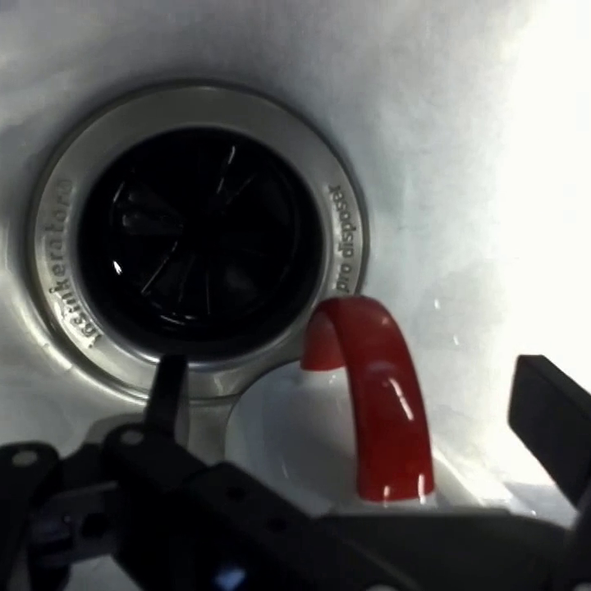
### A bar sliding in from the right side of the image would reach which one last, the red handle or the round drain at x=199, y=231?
the round drain

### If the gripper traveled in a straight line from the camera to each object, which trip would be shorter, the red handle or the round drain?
the red handle

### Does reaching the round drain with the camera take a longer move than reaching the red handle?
yes

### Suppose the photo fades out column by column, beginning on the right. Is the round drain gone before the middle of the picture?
no

